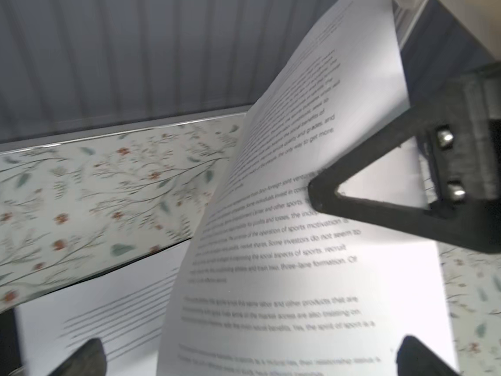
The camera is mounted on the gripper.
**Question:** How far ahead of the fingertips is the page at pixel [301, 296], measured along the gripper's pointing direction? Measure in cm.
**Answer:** Approximately 6.2 cm

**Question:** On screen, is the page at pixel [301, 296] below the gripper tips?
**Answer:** No

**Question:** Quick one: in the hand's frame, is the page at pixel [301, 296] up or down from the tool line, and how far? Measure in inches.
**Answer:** 1.6 in down

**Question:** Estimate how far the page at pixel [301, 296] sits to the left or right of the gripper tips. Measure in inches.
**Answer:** 1.2 in right

